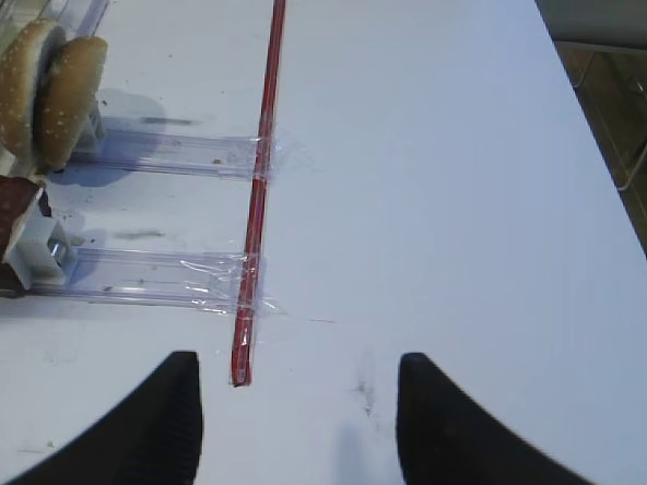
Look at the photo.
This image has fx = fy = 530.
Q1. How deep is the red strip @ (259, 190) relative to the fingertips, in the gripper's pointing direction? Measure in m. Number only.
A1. 0.269

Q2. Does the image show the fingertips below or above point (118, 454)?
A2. above

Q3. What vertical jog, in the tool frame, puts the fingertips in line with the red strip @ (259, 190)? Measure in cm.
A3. 2.9 down

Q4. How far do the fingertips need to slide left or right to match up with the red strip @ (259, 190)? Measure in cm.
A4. 2.7 to the left

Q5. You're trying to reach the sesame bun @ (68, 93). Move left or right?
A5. left

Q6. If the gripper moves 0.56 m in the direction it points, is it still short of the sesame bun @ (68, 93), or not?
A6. no

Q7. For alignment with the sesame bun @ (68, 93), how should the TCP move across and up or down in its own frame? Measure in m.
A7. 0.134 to the left, then 0.041 up

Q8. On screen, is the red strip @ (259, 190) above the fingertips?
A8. yes

